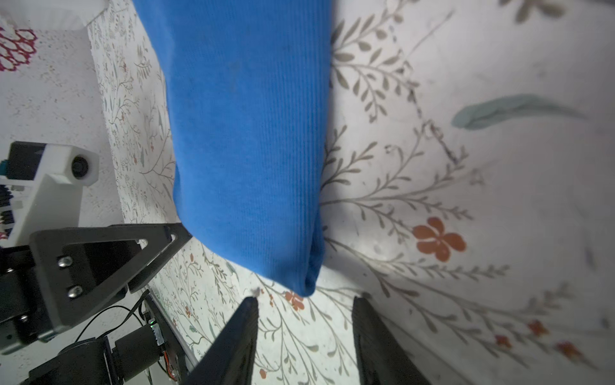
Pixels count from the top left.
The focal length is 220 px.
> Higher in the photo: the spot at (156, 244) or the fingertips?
the spot at (156, 244)
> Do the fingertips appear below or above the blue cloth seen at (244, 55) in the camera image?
below
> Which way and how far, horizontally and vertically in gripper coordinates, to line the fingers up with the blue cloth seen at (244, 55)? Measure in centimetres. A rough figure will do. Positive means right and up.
[-3, 9]
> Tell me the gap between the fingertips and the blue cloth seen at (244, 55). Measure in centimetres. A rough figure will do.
11
